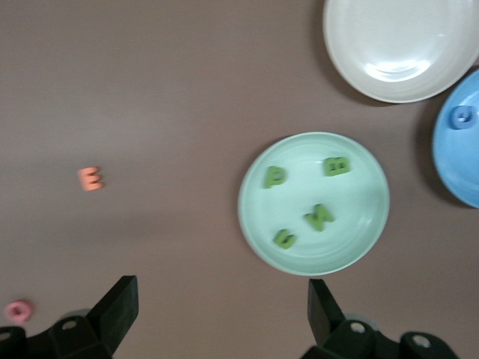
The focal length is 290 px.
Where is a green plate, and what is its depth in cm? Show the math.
Position in the image: (313, 203)
Edges: (239, 204), (388, 204)
Apparent size = 388 − 239 = 149 px
Actual size ≈ 20.2 cm
Depth = focal length × actual size / apparent size = 290 × 20.2 / 149 = 39.3 cm
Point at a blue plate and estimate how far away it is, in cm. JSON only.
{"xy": [456, 131], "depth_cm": 38.4}
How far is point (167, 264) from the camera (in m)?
0.43
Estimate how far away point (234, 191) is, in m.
0.41
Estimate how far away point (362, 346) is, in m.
0.09
